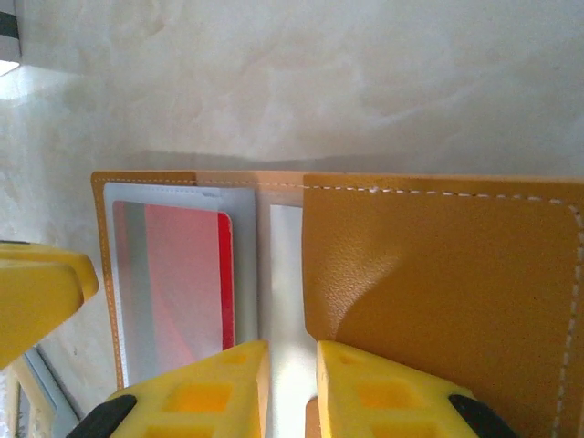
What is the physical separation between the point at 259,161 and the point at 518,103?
64mm

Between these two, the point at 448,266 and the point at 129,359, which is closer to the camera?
the point at 448,266

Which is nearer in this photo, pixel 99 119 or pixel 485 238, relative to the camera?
pixel 485 238

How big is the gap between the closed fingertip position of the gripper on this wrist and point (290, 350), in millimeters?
13

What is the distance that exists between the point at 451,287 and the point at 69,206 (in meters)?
0.188

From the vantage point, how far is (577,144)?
2.38 inches

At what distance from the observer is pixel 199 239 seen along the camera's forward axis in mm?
110

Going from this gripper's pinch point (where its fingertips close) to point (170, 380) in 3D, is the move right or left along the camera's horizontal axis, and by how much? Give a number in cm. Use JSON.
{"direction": "left", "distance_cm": 2.4}

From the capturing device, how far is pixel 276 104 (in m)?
0.097

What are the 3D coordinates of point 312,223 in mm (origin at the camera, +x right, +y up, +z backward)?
(5, 0, -89)

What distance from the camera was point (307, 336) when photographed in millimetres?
102

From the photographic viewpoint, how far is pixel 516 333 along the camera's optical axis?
6.3 cm

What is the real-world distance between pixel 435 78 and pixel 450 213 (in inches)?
1.10

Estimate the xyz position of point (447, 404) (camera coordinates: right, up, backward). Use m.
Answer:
(0.026, -0.031, -0.060)

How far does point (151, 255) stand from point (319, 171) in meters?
0.074

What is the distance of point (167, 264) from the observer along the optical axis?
0.124 meters

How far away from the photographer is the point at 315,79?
89 millimetres

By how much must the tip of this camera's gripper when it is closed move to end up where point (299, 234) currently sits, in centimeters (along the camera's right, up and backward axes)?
(0.1, 3.2, -0.5)

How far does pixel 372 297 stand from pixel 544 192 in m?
0.039

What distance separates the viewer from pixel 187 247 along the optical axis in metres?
0.115

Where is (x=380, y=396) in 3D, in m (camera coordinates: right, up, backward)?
(0.018, -0.035, -0.071)

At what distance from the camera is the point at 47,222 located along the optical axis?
0.677 ft

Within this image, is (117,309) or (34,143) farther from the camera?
(34,143)

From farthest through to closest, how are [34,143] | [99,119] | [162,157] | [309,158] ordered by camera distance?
1. [34,143]
2. [99,119]
3. [162,157]
4. [309,158]

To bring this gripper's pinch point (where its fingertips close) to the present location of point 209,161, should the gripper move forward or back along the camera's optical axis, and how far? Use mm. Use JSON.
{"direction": "forward", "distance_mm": 23}

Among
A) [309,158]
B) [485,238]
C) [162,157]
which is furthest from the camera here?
[162,157]
